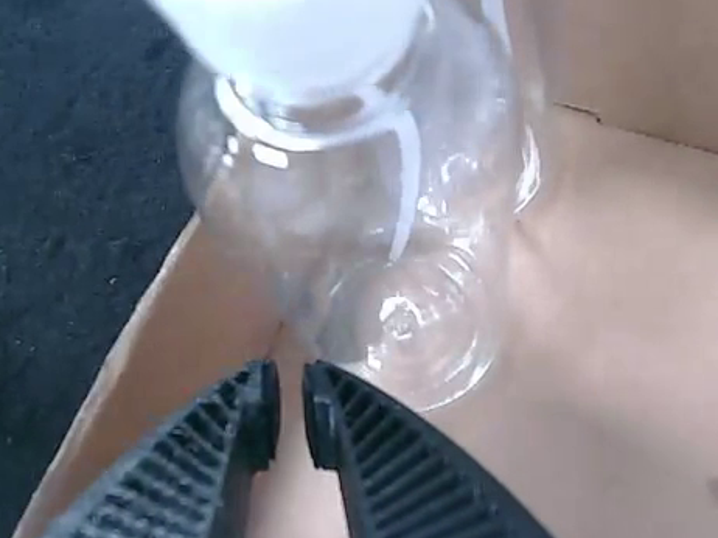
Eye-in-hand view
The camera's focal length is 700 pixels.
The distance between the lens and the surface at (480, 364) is 14.4 centimeters.
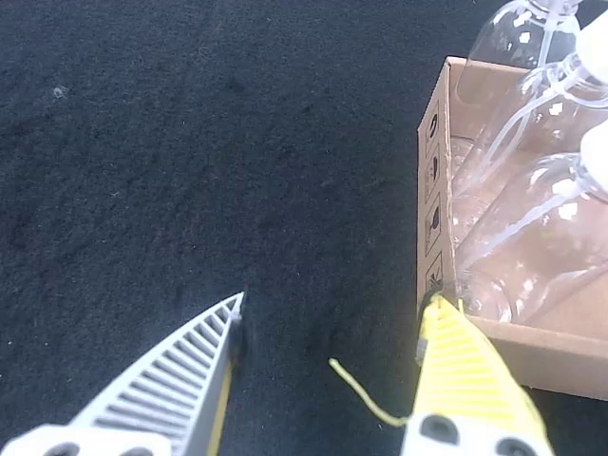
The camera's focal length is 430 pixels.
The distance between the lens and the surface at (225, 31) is 32.4 centimeters.
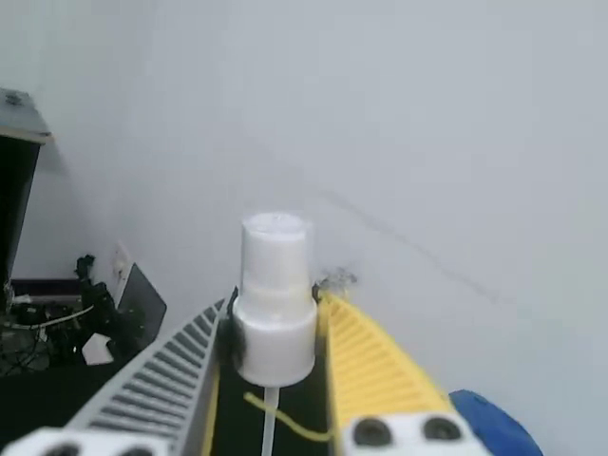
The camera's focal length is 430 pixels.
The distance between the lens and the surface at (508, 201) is 33.8 centimeters.
